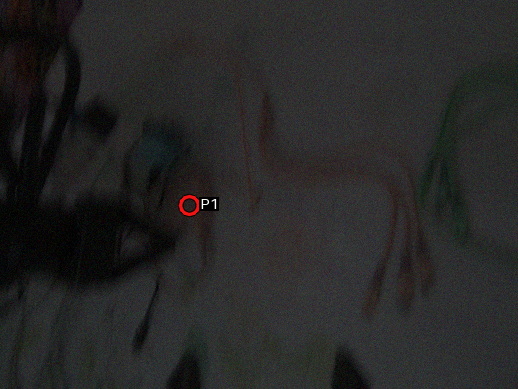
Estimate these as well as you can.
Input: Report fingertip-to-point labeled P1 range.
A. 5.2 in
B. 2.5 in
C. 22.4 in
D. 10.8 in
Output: D
